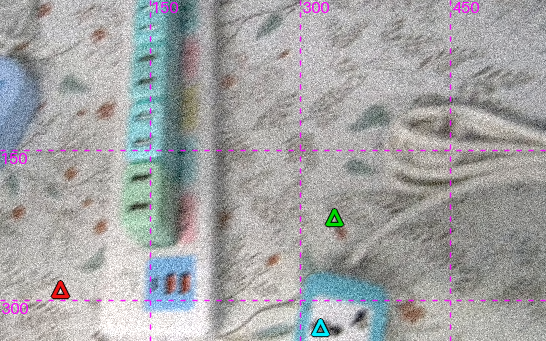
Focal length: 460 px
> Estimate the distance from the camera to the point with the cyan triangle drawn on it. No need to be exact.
Approx. 28 cm.
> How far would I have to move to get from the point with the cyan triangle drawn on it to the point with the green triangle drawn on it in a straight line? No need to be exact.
Approx. 8 cm.
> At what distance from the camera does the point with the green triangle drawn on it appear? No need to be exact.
Approx. 34 cm.
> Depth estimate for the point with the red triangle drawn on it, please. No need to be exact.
Approx. 33 cm.
